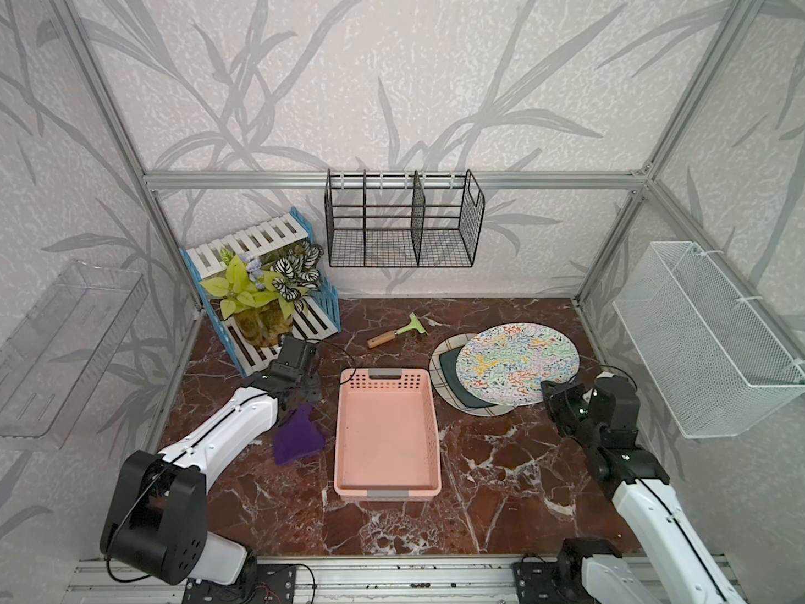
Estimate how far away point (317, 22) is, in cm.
74.7
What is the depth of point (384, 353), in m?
1.09
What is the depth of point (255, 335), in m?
1.09
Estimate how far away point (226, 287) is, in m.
0.89
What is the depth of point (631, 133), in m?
0.90
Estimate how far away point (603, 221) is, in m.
1.08
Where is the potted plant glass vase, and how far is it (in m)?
(260, 294), 0.932 m
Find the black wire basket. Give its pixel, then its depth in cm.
(371, 219), 107.0 cm
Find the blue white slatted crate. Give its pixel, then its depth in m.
(200, 259), 0.927 m
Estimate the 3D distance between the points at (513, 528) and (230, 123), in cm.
103.9
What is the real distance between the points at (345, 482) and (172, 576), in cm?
47.8
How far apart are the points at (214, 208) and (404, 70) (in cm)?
56.1
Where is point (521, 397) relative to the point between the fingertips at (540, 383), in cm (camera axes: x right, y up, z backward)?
-4.3, -2.7, 1.5
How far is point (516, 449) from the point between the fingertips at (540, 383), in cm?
19.5
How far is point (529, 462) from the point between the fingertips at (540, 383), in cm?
21.0
